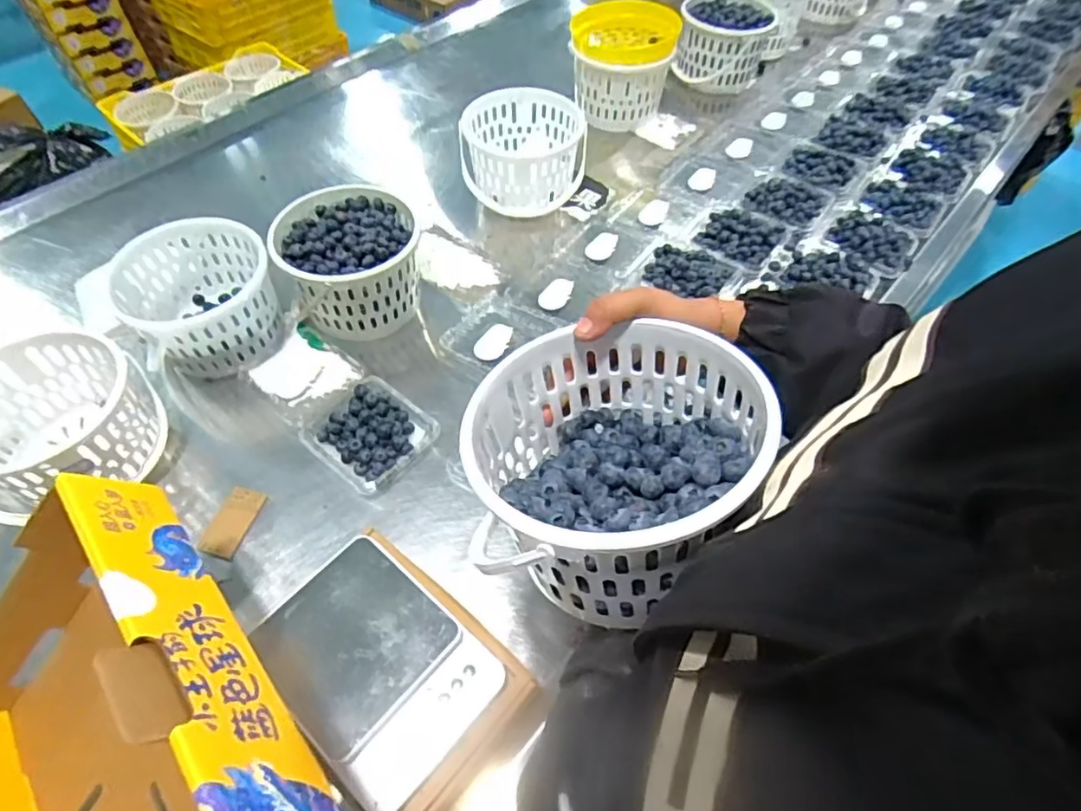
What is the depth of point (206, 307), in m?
0.69
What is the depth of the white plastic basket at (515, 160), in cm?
93.4
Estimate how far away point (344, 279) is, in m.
0.72
